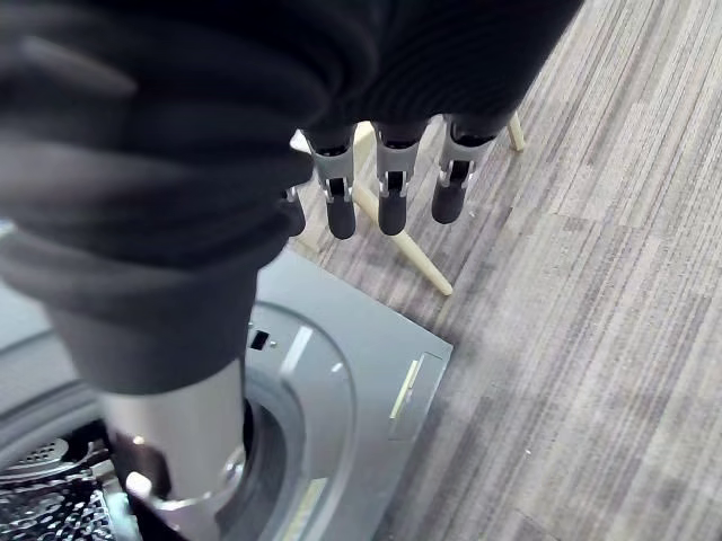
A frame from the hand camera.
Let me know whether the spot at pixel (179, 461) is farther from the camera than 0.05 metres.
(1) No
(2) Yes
(2) Yes
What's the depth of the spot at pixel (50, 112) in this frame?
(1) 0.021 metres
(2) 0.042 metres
(2) 0.042 metres
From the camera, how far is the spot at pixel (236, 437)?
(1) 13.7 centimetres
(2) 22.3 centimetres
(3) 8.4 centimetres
(3) 8.4 centimetres
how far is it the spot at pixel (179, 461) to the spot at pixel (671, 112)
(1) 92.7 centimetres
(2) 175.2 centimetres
(1) 92.7 centimetres
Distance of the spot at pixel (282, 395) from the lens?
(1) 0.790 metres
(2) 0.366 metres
(2) 0.366 metres
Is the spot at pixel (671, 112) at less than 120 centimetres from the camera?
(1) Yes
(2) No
(1) Yes
